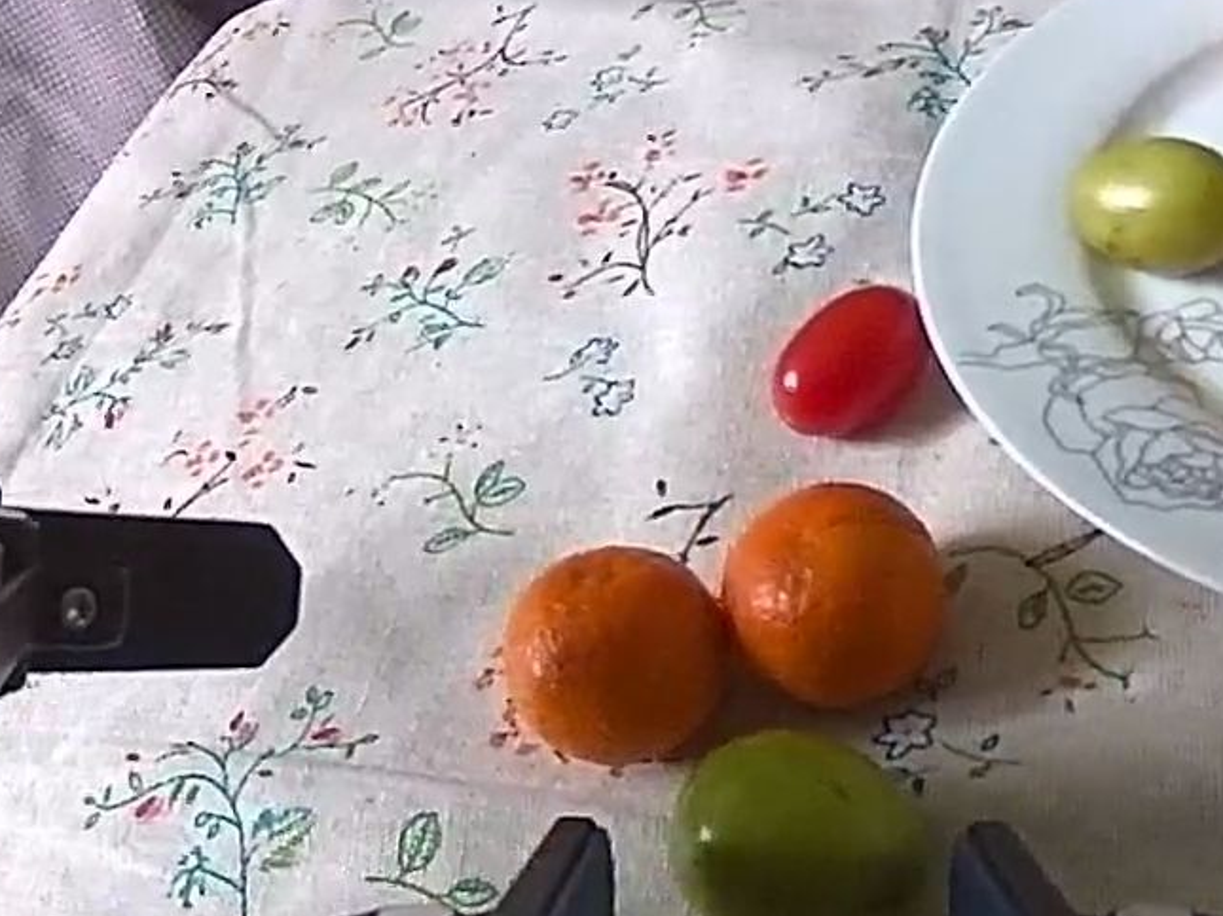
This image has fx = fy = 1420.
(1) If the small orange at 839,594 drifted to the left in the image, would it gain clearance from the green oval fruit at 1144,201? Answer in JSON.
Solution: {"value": "yes"}
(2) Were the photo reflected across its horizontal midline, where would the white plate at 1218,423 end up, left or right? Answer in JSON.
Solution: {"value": "right"}
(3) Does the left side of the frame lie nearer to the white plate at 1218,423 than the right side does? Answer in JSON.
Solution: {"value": "no"}
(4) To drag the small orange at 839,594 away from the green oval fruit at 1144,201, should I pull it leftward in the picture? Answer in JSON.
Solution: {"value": "yes"}
